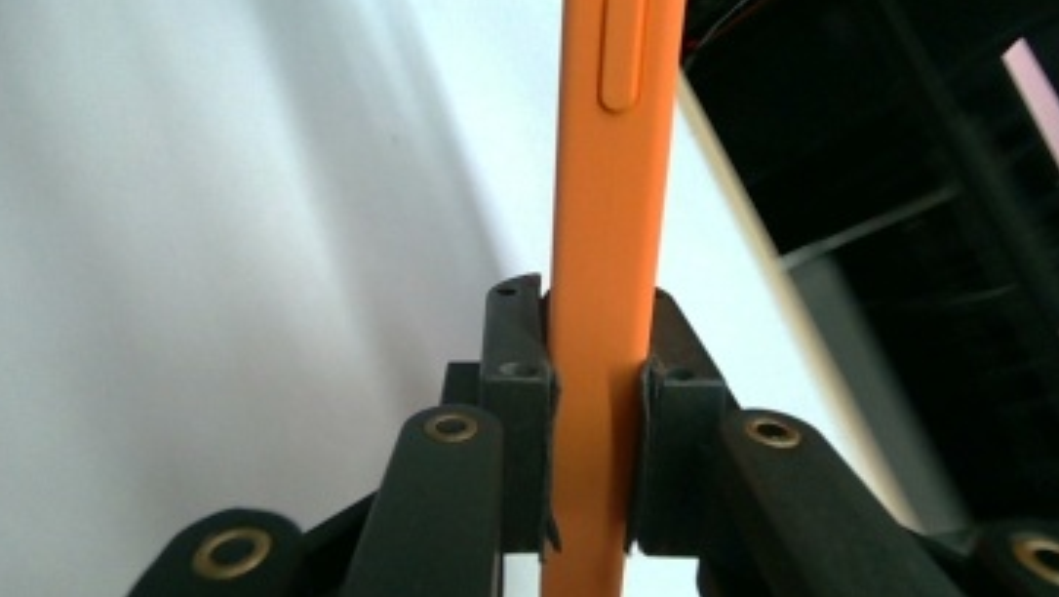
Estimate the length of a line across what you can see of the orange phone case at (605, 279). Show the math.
Physical span ≈ 1.2 cm
Edge pixels: (550, 277), (655, 282)
Span in the image = sqrt((655 - 550)^2 + (282 - 277)^2) = 105 px
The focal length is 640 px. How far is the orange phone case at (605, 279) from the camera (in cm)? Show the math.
Depth = focal length * physical span / span in the image = 640 * 1.2 / 105 = 7.3 cm
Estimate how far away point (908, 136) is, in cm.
101.6
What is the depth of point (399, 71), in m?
0.22
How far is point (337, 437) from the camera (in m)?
0.15
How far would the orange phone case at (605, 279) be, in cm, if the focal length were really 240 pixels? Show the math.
Depth = focal length * physical span / span in the image = 240 * 1.2 / 105 = 2.7 cm
